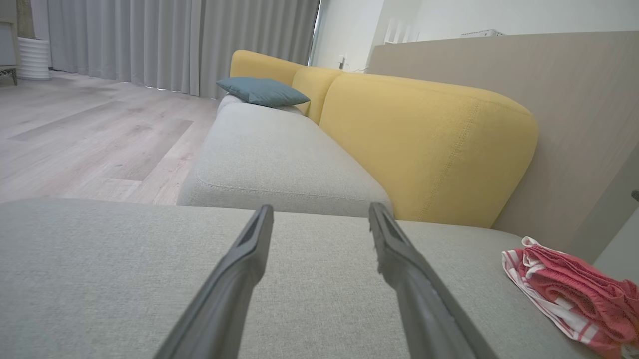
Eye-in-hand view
- camera to the surface at column 101, row 49 distance pls
Roughly is fine. Spell it out.
- two hundred seventy-seven centimetres
- Quick one: depth of the surface at column 274, row 76? Roughly is fine. Spell it out.
- two hundred fifty-seven centimetres
- Say whether the surface at column 87, row 296 is located less than 10 centimetres from the camera that shot this. (yes/no)
- no
- Out of the surface at column 318, row 149 and the surface at column 114, row 211, which is closer in?
- the surface at column 114, row 211
- please estimate depth for the surface at column 284, row 34
Roughly is fine. Spell it out.
- three hundred twenty-three centimetres
